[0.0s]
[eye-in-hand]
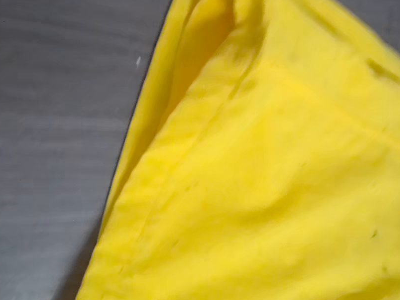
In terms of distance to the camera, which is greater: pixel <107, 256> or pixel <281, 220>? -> Pixel <281, 220>.
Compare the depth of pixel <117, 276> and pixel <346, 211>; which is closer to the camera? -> Pixel <117, 276>.
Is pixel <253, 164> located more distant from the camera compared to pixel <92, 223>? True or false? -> True.
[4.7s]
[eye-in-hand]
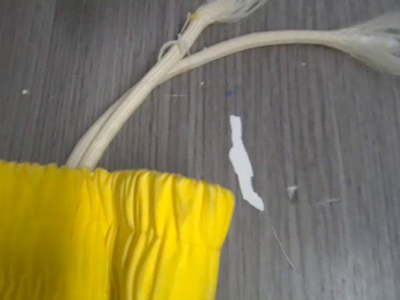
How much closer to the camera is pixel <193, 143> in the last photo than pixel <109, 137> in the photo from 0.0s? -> 5.7 centimetres.
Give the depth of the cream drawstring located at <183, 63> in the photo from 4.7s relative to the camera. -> 12.8 centimetres.
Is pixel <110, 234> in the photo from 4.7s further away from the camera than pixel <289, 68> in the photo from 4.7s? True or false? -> False.
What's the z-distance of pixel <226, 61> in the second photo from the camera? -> 13.3 centimetres.
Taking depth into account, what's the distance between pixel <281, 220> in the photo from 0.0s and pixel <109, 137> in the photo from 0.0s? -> 12.2 centimetres.
